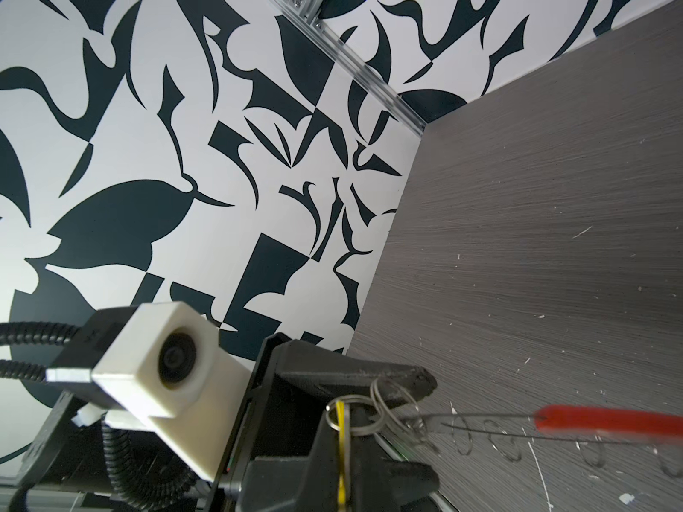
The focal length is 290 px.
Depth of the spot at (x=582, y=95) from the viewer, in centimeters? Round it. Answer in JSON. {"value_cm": 46}
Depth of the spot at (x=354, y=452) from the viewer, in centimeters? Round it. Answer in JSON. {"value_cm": 7}
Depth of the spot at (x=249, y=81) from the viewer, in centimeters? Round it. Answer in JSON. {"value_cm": 66}
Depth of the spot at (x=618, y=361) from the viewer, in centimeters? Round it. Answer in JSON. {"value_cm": 30}
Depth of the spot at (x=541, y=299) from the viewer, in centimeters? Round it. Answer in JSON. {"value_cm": 39}
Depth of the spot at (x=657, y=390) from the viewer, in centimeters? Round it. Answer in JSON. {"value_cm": 27}
